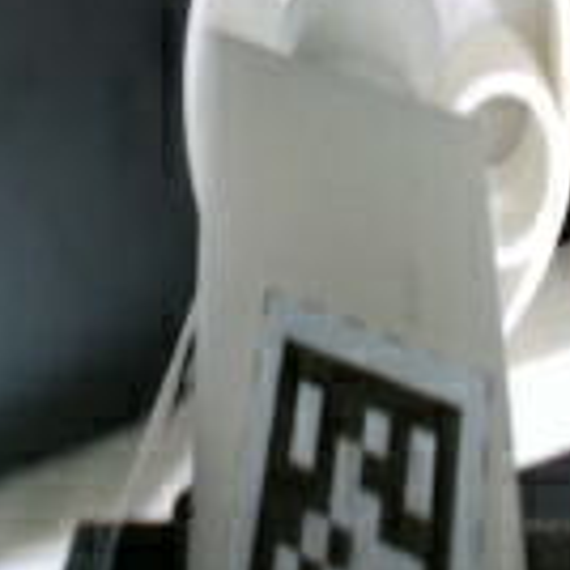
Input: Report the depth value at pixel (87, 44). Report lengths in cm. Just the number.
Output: 20.9
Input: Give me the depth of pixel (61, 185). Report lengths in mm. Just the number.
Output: 225
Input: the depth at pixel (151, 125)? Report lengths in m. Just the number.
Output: 0.214
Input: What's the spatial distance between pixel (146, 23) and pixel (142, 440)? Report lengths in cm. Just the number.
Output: 8.6
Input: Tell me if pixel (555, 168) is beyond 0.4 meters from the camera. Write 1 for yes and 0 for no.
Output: 0
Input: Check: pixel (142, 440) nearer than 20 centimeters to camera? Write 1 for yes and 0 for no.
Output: 0
